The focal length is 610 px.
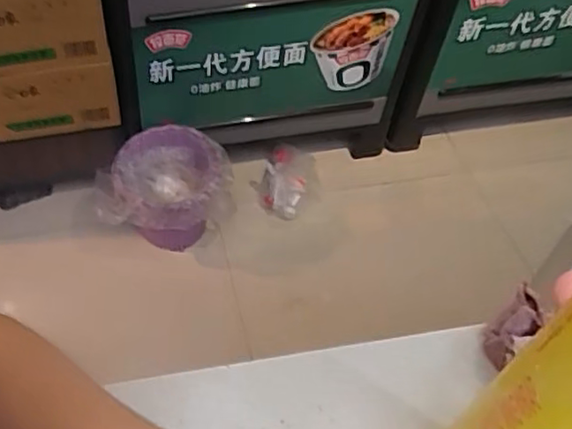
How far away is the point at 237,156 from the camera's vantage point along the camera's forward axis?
72.09 inches

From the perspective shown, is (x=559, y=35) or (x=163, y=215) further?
(x=559, y=35)

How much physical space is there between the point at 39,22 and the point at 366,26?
79.4cm

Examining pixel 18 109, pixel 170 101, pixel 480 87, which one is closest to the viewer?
pixel 18 109

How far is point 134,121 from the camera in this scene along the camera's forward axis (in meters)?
1.647

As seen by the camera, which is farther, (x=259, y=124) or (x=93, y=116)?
(x=259, y=124)

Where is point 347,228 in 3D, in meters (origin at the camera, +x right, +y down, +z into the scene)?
(0.159, 0.035, 1.741)

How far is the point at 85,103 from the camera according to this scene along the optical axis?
1499 mm

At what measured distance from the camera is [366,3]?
150.5 centimetres

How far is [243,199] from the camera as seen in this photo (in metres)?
1.832

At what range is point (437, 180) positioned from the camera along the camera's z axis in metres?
1.713

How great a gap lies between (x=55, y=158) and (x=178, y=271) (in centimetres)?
46.4

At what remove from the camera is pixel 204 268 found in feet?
5.460

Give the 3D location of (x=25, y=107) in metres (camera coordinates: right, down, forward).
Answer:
(-0.660, -0.273, 1.461)

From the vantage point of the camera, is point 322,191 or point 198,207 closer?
point 198,207

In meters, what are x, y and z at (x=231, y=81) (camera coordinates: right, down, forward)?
(-0.143, -0.346, 1.584)

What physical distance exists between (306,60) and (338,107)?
0.183 m

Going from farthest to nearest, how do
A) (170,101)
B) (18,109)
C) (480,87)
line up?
(480,87) → (170,101) → (18,109)

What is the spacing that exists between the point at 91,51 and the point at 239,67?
1.248ft

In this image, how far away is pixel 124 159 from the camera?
5.354ft

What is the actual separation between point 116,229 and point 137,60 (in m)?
0.528

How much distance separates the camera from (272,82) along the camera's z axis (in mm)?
1619

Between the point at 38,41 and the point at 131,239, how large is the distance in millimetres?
634
